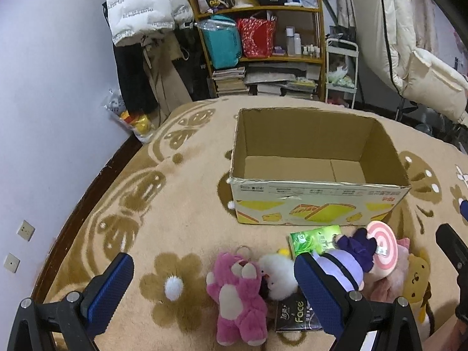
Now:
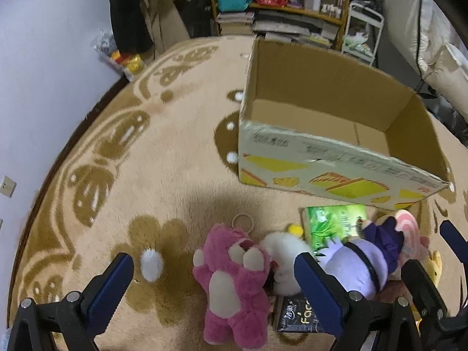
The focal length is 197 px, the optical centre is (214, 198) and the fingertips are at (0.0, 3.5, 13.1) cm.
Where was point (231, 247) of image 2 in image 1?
[233, 265]
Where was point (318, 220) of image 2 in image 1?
[300, 242]
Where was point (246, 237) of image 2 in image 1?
[244, 259]
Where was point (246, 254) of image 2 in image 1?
[243, 268]
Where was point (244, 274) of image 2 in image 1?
[243, 282]
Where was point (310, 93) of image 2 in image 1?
[289, 144]
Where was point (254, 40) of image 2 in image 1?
[240, 108]
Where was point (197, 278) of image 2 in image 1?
[210, 293]
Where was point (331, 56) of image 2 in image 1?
[300, 111]
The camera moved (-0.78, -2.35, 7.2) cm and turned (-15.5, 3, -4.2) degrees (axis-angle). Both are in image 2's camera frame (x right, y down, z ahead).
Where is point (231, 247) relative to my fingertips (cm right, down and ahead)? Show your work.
In image 1: (233, 265)
Lens distortion: too large to triangulate
Estimated depth ~ 16.2 cm
Right of the camera = (x - centre x) * depth / focal length = (231 - 214) * 16.2 / 197 = 1.4 cm
Down from the camera = (y - centre y) * depth / focal length = (247 - 198) * 16.2 / 197 = 4.0 cm
From the fingertips = (right, down, depth) - fingertips = (1.4, 4.0, 16.2) - (0.0, 3.5, 13.1) = (1.4, 0.5, 3.1) cm
If I closed now, would that point be between the fingertips? no
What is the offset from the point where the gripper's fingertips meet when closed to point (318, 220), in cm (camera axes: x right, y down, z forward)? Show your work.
In image 1: (300, 242)
Lens distortion: too large to triangulate
Estimated depth ~ 17.8 cm
Right of the camera ~ 10.6 cm
Down from the camera ~ 2.3 cm
From the fingertips = (right, down, depth) - fingertips = (10.6, 2.3, 17.8) - (0.0, 3.5, 13.1) = (10.6, -1.2, 4.7) cm
If I closed now, would that point be between the fingertips? no
